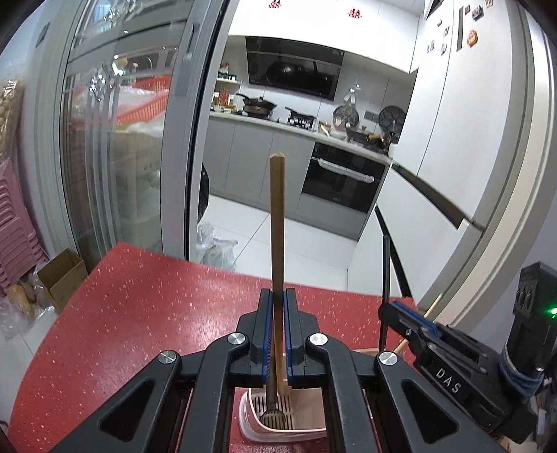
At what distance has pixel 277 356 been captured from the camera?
4.47 inches

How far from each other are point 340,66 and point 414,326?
206.4 centimetres

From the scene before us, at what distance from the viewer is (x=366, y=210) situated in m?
1.76

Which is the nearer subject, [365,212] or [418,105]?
[418,105]

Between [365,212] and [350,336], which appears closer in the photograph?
[350,336]

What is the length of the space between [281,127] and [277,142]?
0.443 feet

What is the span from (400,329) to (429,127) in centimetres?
88.8

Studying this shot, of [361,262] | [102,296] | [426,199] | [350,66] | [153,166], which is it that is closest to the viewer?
[102,296]

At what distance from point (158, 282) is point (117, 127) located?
0.44 m

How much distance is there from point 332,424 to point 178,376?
52mm

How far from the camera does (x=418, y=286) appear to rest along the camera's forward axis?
20.71 inches

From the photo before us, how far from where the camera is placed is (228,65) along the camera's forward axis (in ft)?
6.22

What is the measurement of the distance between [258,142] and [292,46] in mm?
952

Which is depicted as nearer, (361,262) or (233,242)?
(233,242)

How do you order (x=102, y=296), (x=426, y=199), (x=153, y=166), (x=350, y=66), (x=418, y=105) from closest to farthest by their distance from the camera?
1. (x=102, y=296)
2. (x=153, y=166)
3. (x=426, y=199)
4. (x=418, y=105)
5. (x=350, y=66)

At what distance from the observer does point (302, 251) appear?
1.60m

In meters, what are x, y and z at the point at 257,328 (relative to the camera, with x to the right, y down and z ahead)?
(-0.009, 0.041, 0.084)

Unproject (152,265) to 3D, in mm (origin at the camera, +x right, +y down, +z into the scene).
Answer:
(-263, 79, 409)

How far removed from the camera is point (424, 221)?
0.61 metres

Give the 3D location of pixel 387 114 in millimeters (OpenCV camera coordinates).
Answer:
(1046, -1096, 1789)

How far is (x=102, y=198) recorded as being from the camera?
51.4cm

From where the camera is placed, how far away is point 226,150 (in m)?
1.83

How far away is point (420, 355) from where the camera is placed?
103mm
